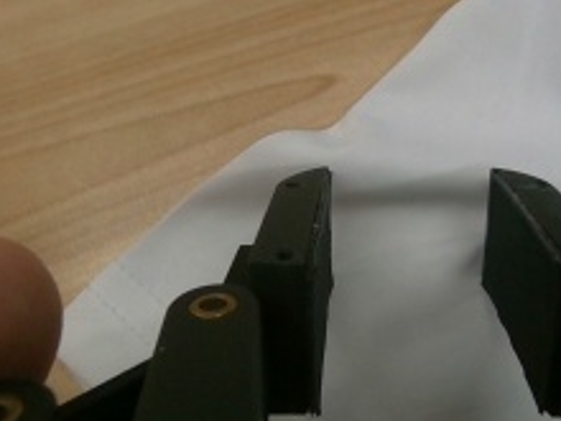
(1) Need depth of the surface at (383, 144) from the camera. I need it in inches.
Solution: Its depth is about 3.9 inches.
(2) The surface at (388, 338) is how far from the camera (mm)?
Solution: It's about 96 millimeters away.
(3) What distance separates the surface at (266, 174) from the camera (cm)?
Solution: The surface at (266, 174) sits about 10.8 centimeters away.
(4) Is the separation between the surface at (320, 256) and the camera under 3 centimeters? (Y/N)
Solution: N
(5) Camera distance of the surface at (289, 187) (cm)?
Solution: About 9.4 centimeters from the camera.
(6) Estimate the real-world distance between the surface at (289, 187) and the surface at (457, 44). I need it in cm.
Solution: About 4.6 centimeters, straight-line.
